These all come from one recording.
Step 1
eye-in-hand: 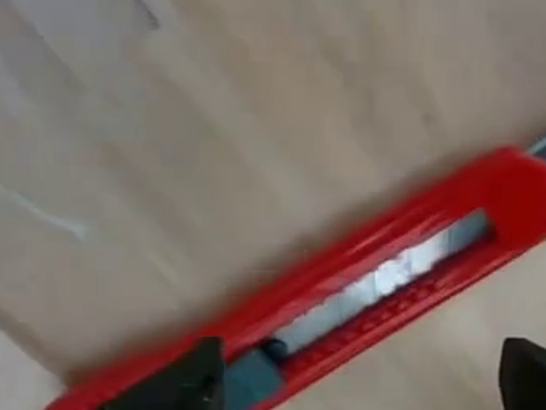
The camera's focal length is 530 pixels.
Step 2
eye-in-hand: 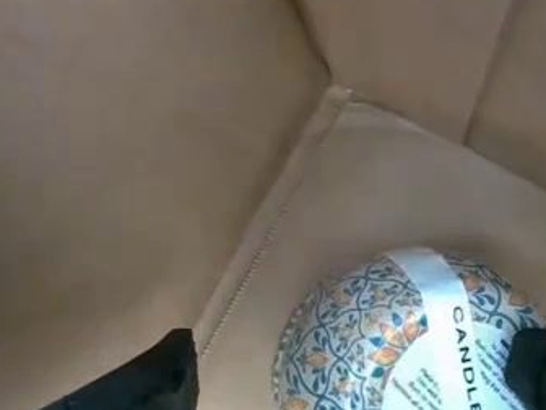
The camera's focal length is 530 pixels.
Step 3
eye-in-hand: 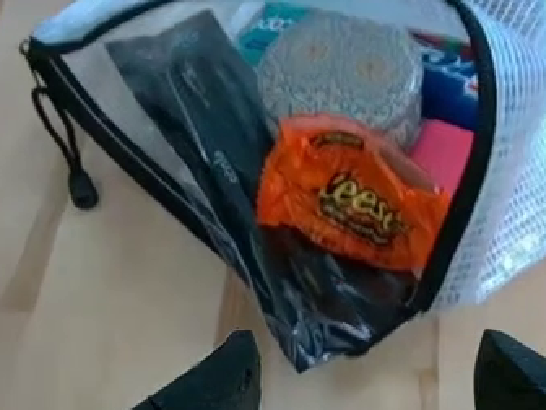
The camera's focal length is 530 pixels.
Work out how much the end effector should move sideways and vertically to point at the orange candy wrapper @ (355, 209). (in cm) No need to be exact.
Left: 0 centimeters, up: 1 centimeter
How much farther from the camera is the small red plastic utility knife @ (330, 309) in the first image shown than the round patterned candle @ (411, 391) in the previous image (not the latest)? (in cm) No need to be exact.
3 centimeters
